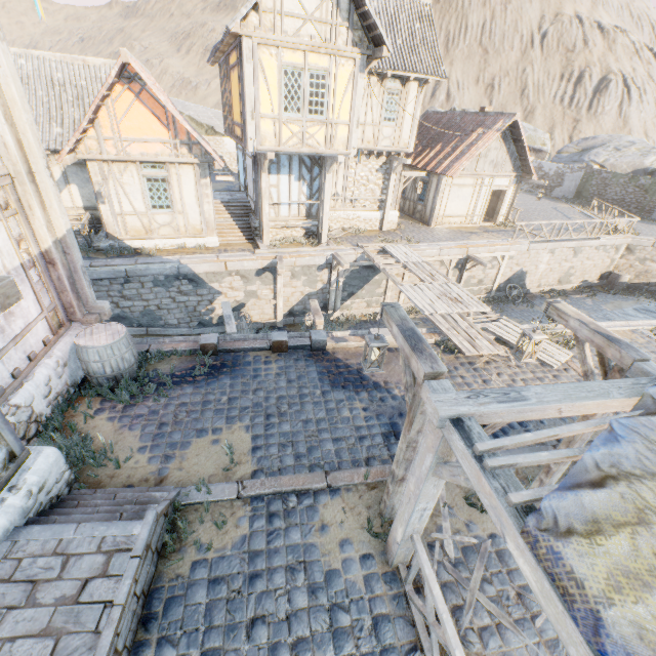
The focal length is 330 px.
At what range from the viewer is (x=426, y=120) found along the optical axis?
73.9ft

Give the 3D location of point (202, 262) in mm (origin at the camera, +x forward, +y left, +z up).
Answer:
(12852, 4920, 2550)

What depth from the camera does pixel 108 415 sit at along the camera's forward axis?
6.33 m

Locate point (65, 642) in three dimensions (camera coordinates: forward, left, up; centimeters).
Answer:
(314, 251, -300)

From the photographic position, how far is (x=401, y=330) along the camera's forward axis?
13.3ft

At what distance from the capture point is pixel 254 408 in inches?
266

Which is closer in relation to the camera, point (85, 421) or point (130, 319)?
point (85, 421)

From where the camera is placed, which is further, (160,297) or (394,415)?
(160,297)

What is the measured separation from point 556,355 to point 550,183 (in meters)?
33.4

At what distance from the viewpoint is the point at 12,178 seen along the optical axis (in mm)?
5621

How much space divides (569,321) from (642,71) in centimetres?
7808

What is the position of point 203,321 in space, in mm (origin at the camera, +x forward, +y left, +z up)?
(14203, 5393, 289)

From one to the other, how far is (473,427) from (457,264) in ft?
53.4

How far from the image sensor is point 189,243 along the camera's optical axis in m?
14.0

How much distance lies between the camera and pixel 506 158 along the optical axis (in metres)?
19.0

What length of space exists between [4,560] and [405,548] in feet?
15.3

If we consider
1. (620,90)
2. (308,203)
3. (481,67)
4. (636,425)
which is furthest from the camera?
(481,67)

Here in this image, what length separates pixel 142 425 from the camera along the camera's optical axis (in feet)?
20.3

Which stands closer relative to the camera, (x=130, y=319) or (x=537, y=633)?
(x=537, y=633)

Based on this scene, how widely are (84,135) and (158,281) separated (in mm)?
5104

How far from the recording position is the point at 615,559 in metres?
1.91

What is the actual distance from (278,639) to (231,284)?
11842mm

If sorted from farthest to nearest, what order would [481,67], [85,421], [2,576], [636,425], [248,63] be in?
[481,67]
[248,63]
[85,421]
[2,576]
[636,425]
